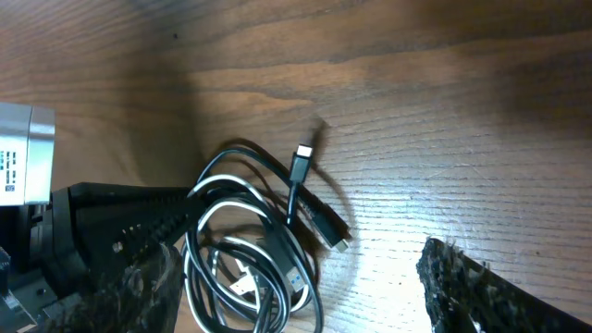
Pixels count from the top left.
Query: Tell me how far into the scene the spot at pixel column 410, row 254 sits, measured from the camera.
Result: 16.7 centimetres
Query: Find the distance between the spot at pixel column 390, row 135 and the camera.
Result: 15.9 centimetres
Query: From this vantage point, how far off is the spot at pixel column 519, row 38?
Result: 12.4 centimetres
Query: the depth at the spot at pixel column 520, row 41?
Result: 12.5 centimetres
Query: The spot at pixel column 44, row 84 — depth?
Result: 33.4 centimetres
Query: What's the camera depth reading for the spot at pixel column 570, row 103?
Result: 12.1 centimetres
